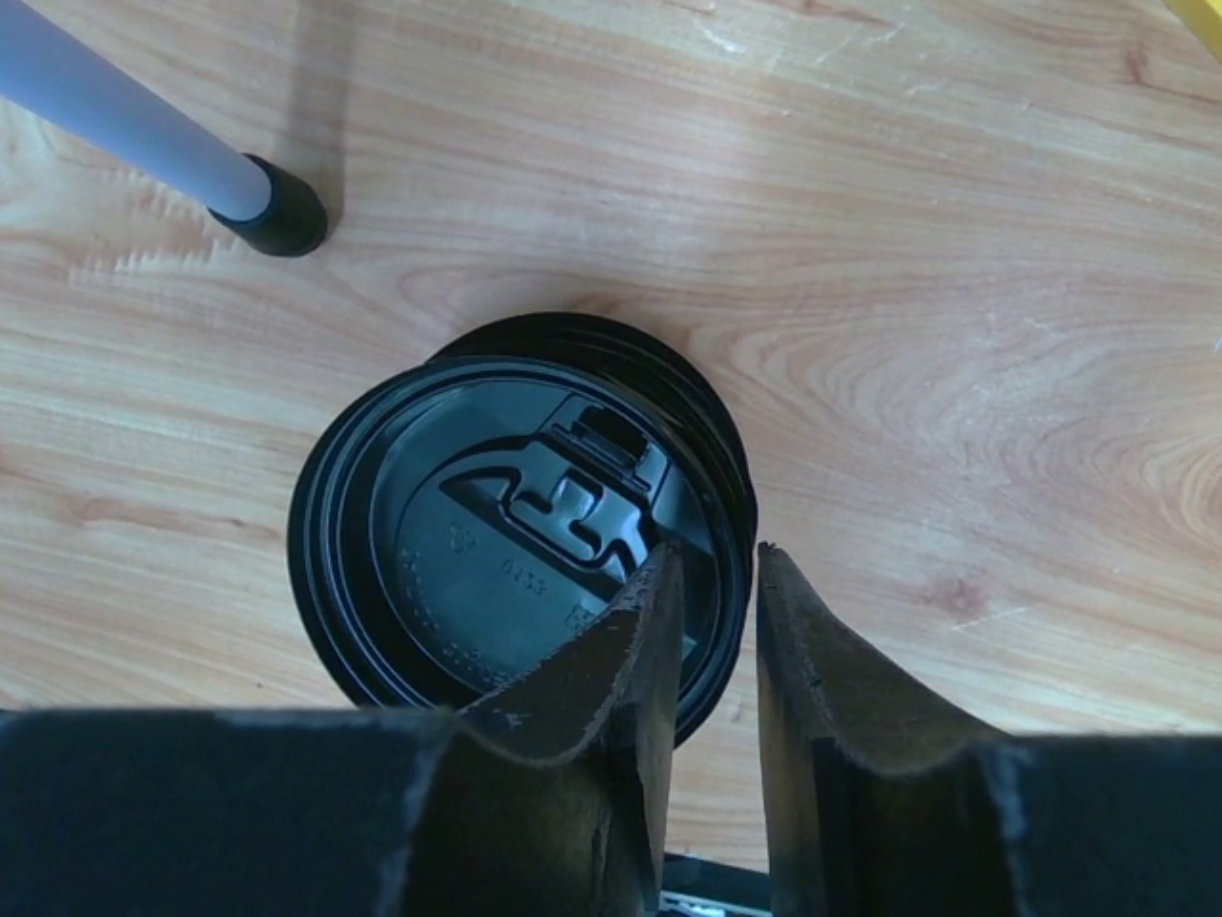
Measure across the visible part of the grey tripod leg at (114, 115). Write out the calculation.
True span ≈ 1.2 cm
Edges: (97, 146), (136, 80)
Span in pixels = √((136 − 97)² + (146 − 80)²) = 77 px
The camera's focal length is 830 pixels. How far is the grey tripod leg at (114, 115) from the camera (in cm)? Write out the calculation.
Depth = focal length × true span ÷ span in pixels = 830 × 1.2 ÷ 77 = 12.9 cm
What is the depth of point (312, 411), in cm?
22.3
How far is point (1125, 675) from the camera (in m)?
0.245
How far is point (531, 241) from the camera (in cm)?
20.6
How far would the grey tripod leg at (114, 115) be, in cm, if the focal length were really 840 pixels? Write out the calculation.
Depth = focal length × true span ÷ span in pixels = 840 × 1.2 ÷ 77 = 13.1 cm
